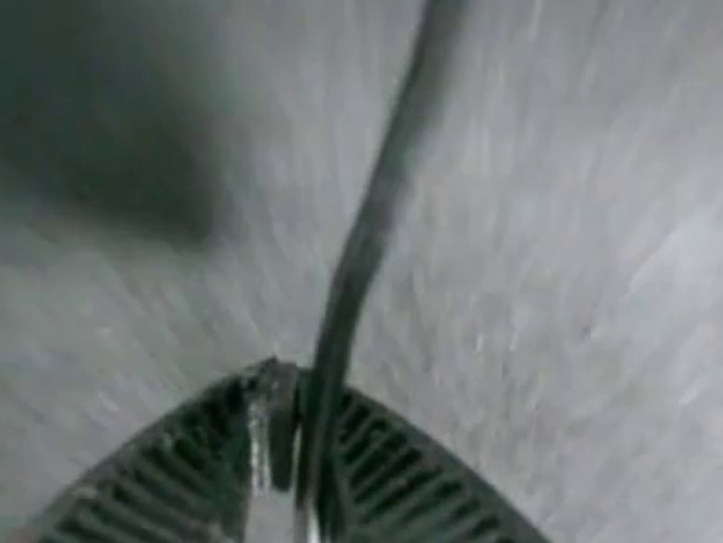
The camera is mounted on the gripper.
nearer the camera, the spot at (x=383, y=72) or the spot at (x=481, y=413) - the spot at (x=383, y=72)
lens-to-spot at (x=78, y=111) distance - 15.6 cm
distance camera to the spot at (x=433, y=179) - 16.0 cm
